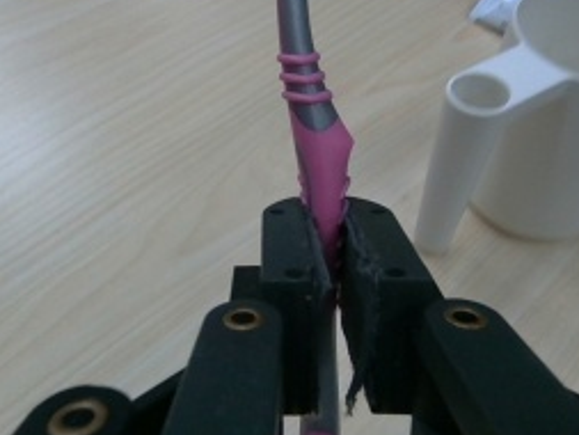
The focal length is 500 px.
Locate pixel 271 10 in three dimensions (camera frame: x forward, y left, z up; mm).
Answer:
(375, 14, 159)

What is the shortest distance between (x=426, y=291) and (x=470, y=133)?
0.373 feet

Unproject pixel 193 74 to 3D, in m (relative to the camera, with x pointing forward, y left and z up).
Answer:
(0.332, 0.065, 0.097)

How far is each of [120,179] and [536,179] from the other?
213mm

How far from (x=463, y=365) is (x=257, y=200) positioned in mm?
213

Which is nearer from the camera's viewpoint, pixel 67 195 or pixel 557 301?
pixel 557 301

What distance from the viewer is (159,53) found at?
0.347 m

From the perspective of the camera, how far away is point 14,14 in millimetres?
380

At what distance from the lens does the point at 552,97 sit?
176 millimetres

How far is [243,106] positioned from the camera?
31.3 cm

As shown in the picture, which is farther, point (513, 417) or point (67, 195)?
point (67, 195)

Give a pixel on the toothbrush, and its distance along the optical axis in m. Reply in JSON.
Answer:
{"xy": [319, 145], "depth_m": 0.091}

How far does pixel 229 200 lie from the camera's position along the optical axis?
269mm

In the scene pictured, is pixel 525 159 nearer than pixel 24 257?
Yes

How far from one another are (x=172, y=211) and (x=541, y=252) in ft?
0.619

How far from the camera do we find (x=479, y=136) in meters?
0.173

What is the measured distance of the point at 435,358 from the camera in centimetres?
6.6

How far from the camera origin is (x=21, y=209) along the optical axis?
0.267 metres
